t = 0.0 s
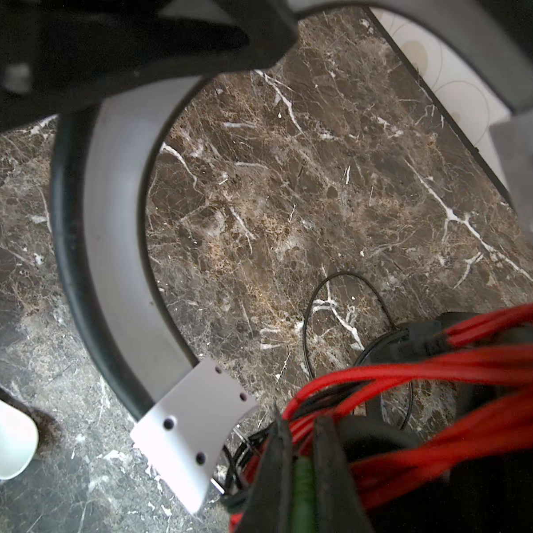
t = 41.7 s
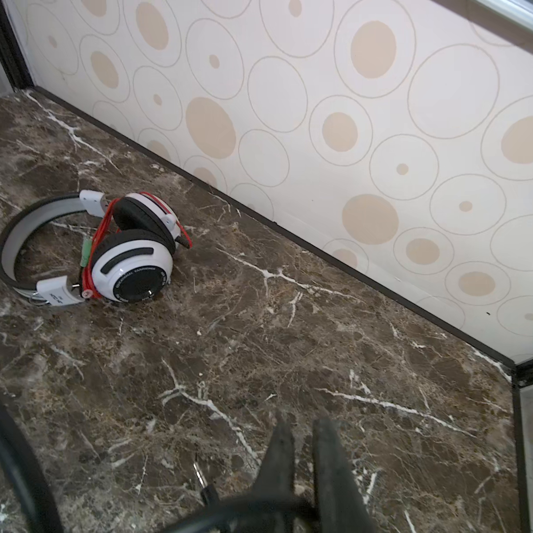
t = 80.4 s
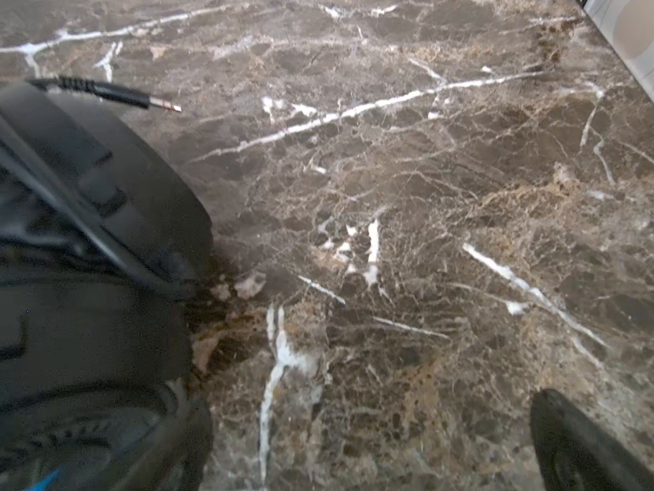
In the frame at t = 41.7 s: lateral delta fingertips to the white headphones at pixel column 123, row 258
Left 0.221 metres.

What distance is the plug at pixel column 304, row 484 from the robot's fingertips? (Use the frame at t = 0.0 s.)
~0.024 metres.

